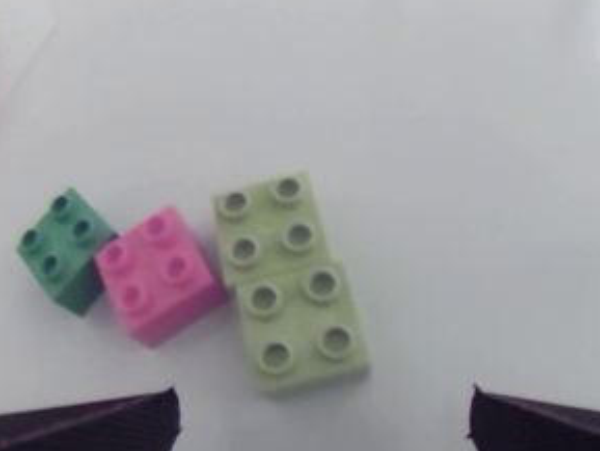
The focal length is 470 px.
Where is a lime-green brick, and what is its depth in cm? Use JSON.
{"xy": [266, 213], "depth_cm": 13.7}
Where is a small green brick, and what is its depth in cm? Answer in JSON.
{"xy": [67, 235], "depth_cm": 14.1}
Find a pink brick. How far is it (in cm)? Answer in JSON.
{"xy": [165, 287], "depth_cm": 13.2}
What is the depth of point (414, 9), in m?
0.19
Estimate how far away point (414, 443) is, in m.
0.13
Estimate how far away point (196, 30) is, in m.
0.20
